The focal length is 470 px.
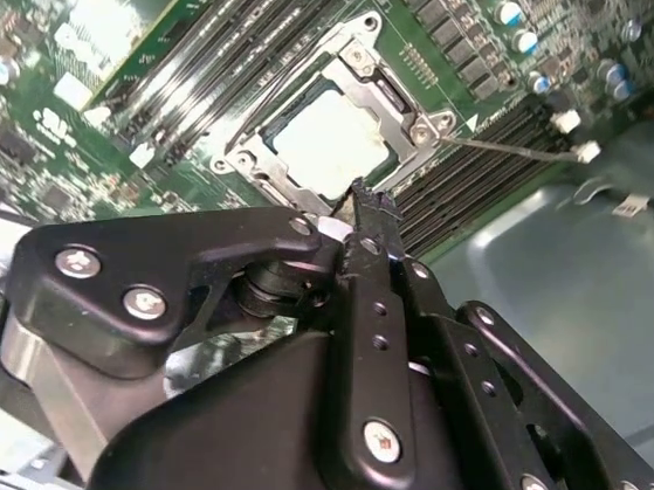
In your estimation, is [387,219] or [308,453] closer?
[308,453]

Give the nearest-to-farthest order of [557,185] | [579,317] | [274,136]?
[579,317], [274,136], [557,185]

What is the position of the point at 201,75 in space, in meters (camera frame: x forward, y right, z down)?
(0.198, -0.054, -0.073)

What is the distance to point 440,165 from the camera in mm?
226

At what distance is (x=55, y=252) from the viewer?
6.9 centimetres

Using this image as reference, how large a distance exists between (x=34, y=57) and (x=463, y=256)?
0.221m

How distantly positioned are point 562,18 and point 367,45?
8.2 centimetres

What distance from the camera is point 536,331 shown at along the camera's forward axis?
0.190m

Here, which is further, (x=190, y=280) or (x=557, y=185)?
(x=557, y=185)

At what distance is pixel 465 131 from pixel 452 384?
0.530 feet

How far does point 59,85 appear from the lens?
20.2 centimetres

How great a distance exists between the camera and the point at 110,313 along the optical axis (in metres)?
0.065

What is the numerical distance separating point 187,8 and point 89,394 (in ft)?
0.491

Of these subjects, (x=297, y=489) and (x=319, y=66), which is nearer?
(x=297, y=489)

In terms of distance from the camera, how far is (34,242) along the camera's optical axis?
6.9 centimetres

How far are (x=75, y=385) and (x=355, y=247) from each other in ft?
0.236

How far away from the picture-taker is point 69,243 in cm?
7.2

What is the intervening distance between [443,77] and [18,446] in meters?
0.253

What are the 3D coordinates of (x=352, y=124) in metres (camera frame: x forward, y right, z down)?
(0.207, 0.012, -0.054)

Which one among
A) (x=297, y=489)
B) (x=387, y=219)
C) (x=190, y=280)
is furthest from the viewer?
(x=387, y=219)

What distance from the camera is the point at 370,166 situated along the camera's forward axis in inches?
8.62

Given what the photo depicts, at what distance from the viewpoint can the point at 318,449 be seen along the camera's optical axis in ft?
0.211

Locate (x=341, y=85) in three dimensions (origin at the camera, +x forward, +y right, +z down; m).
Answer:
(0.197, 0.006, -0.068)
